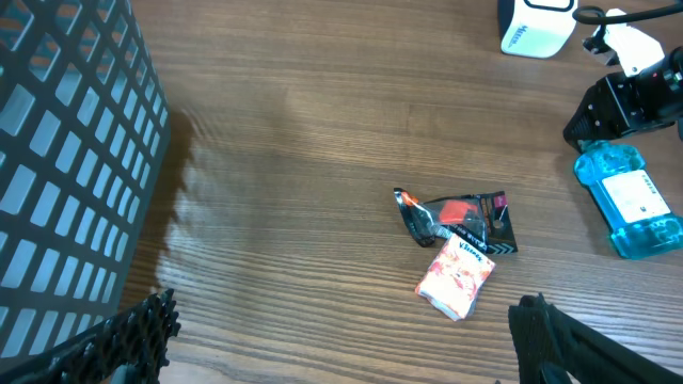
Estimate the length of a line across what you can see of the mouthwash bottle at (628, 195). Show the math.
Real span: about 14.3 cm
Endpoints: (599, 141), (660, 253)
Apparent span = sqrt((660 - 599)^2 + (253 - 141)^2) = 128 px
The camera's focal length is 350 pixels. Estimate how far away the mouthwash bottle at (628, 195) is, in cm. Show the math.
Depth = focal length * real span / apparent span = 350 * 14.3 / 128 = 39.1 cm
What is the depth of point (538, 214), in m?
0.417
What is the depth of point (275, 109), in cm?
44.7
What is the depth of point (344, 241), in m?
0.386
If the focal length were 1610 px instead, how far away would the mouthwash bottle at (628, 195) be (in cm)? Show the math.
Depth = focal length * real span / apparent span = 1610 * 14.3 / 128 = 179.9 cm
